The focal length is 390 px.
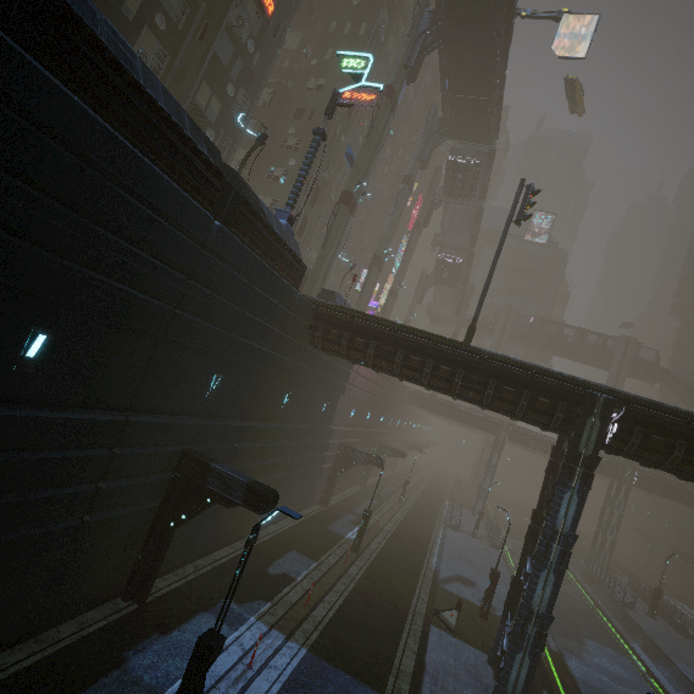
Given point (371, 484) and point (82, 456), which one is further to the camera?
point (371, 484)

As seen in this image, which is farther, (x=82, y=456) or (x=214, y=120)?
(x=214, y=120)

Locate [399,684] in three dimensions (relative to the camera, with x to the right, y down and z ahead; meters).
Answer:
(1.80, 11.50, 13.16)

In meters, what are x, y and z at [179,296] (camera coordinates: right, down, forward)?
(-4.62, -1.38, 10.99)

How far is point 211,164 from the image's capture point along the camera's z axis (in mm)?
11148

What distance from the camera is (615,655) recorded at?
968 inches

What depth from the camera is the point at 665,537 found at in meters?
55.2

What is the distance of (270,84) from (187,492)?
34.5m

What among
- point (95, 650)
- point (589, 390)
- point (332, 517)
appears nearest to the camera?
point (95, 650)

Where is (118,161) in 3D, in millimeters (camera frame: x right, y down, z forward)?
(-4773, -3885, 8355)

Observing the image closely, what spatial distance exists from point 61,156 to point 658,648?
40174mm

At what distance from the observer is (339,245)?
29.3 meters

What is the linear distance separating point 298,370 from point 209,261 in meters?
8.63

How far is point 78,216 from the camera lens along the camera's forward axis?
8.03 m

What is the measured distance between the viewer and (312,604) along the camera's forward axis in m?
16.0

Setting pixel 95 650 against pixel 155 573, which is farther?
pixel 155 573

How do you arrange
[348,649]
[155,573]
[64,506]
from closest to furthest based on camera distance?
[64,506], [155,573], [348,649]

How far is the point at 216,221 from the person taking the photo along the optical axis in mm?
11562

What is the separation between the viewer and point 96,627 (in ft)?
36.6

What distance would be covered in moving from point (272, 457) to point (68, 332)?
41.5 feet

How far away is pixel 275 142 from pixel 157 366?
2942 cm

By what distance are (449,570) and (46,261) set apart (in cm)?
2751

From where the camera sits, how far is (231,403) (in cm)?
1524
